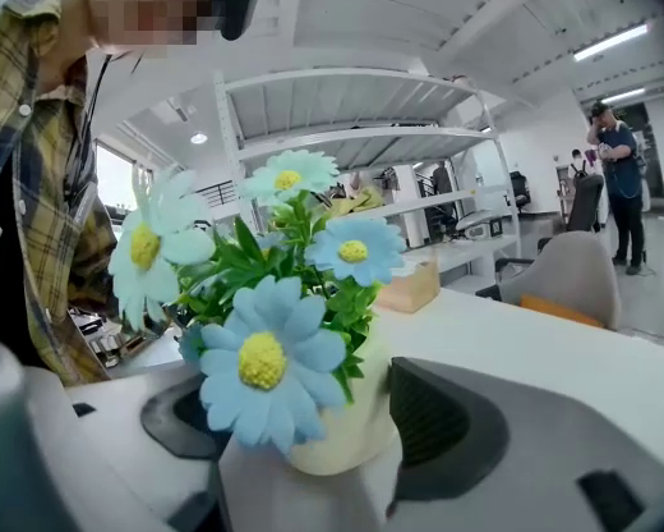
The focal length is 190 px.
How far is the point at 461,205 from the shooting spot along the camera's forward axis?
1846mm

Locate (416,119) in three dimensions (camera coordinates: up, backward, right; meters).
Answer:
(1.500, -1.656, 0.906)

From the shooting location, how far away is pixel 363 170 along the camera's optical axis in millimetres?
1540

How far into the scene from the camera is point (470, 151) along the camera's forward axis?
1549 millimetres

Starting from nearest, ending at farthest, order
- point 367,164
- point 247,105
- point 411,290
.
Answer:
point 411,290, point 247,105, point 367,164

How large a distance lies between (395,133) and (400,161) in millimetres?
713

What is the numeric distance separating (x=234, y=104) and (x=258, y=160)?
0.46 meters

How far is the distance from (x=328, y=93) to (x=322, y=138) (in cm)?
54.0

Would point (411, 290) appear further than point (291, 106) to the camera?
No

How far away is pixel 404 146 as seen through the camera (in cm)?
123.0

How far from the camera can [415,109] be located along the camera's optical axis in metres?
1.44

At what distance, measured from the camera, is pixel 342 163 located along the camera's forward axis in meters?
1.35

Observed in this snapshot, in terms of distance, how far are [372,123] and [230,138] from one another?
4.614 ft

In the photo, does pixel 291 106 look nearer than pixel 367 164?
Yes

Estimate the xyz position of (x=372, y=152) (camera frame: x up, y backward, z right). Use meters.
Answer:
(0.793, -1.247, 0.294)

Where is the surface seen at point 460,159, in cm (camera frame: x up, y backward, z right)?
(107.3, -165.7, 132.6)

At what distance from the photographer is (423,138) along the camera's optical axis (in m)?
1.14

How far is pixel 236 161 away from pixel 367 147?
2.673 feet

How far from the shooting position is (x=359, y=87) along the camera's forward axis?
3.394 ft

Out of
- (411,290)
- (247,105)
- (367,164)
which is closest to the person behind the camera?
(411,290)

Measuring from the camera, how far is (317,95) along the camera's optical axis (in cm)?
103.0

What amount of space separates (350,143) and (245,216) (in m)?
0.73
